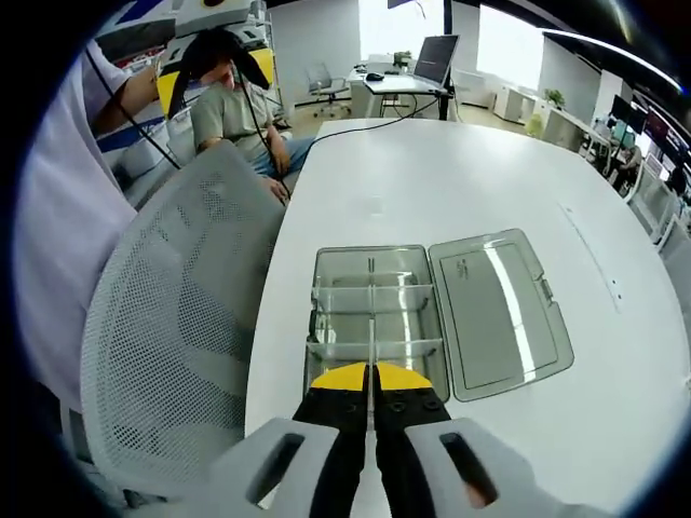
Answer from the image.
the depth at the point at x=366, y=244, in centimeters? Depth: 31 centimeters.
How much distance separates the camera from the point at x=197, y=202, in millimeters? Looks like 234 millimeters.
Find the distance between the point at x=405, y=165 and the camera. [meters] Approximately 0.44 meters.
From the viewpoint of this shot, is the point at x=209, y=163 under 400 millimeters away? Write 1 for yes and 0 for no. 1
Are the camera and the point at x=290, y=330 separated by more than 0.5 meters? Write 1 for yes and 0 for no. 0
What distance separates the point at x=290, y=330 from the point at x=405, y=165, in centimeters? About 38 centimeters, straight-line.
